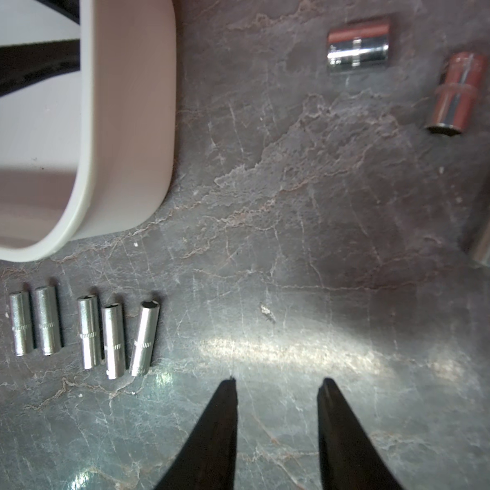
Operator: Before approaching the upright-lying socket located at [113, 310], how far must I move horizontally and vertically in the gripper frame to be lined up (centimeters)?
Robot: left 10.8 cm; down 3.3 cm
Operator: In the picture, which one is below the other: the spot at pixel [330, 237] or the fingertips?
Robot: the fingertips
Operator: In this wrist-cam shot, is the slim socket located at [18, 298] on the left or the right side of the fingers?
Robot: left
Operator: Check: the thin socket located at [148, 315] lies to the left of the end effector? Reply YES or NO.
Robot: YES
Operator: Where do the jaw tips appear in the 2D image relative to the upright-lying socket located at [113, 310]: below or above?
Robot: below
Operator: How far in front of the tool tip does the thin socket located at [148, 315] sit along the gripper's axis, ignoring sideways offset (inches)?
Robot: 2.8 in
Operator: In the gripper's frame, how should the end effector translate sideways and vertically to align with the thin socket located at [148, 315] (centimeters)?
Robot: left 7.9 cm; down 2.8 cm
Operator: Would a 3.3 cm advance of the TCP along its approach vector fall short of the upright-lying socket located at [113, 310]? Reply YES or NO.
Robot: YES
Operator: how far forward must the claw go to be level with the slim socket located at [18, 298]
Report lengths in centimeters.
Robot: 10.7 cm
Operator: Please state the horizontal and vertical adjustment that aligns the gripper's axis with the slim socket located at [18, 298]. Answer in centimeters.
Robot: left 19.9 cm; down 4.5 cm
